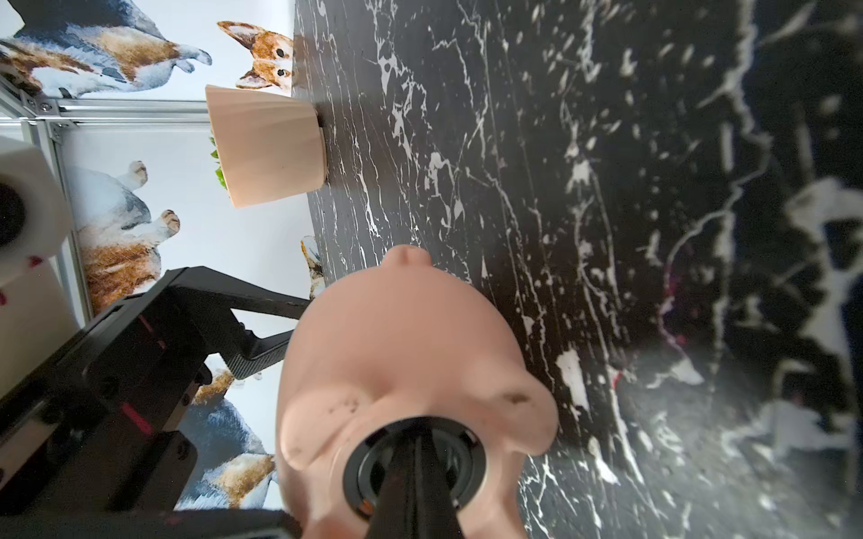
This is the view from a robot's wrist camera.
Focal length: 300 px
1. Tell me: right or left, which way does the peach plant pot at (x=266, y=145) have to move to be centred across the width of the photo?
right
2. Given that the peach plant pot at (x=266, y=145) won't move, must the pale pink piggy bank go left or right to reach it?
left
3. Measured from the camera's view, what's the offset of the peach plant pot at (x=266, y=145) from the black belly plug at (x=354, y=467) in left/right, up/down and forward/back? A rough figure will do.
left by 16 centimetres, up by 19 centimetres, forward by 27 centimetres
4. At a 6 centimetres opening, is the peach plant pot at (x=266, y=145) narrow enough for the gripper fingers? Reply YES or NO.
NO
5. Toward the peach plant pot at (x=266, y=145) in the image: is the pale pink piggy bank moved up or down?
up
